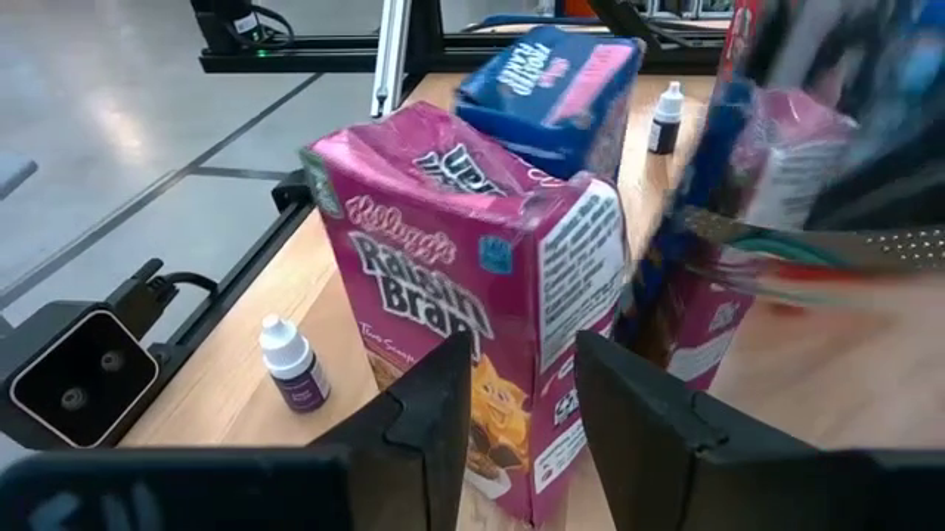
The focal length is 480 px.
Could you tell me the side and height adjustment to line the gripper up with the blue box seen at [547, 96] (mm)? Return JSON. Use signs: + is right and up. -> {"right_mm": 10, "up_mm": 54}
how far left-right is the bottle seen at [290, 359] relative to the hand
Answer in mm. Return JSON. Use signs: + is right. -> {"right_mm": -82}
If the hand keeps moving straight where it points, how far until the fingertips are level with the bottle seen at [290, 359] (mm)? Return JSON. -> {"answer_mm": 64}
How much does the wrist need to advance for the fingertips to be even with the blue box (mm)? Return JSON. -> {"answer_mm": 50}
